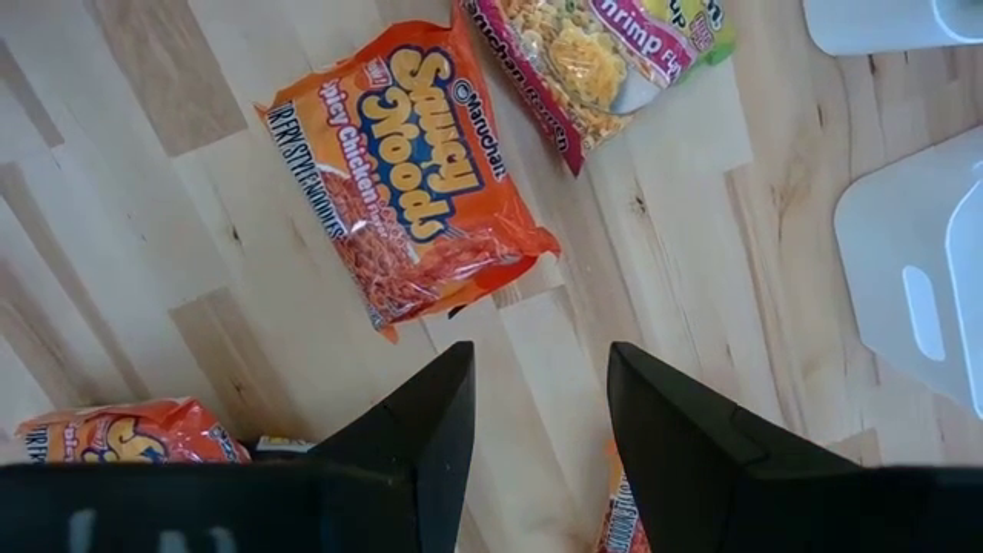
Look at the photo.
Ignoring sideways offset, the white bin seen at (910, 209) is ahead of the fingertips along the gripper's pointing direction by 15.5 centimeters.
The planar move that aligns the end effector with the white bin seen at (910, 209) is 19.9 centimeters right and 0.0 centimeters up.
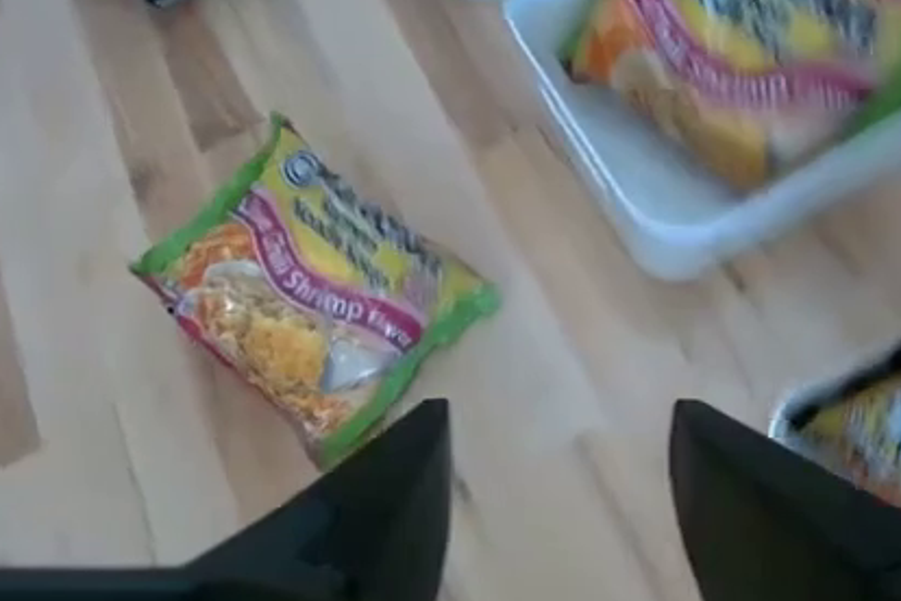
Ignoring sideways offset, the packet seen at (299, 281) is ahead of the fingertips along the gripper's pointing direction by 20.5 centimeters.
